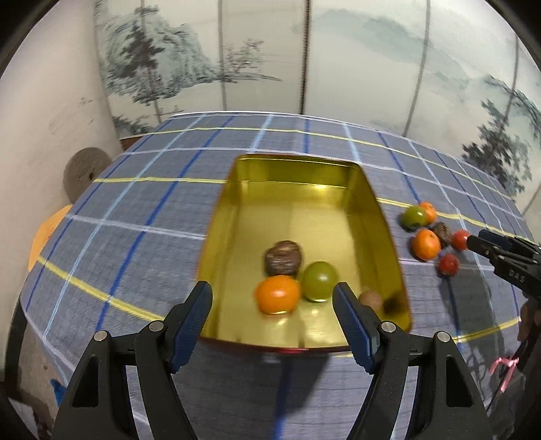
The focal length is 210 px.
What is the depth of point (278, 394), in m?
0.13
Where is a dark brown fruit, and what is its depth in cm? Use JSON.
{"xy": [284, 257], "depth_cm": 19.3}
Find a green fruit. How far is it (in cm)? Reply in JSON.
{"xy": [320, 277], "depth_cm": 17.1}
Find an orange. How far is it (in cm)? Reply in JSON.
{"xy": [277, 293], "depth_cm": 16.3}
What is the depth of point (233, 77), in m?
0.84
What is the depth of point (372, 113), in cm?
71.9
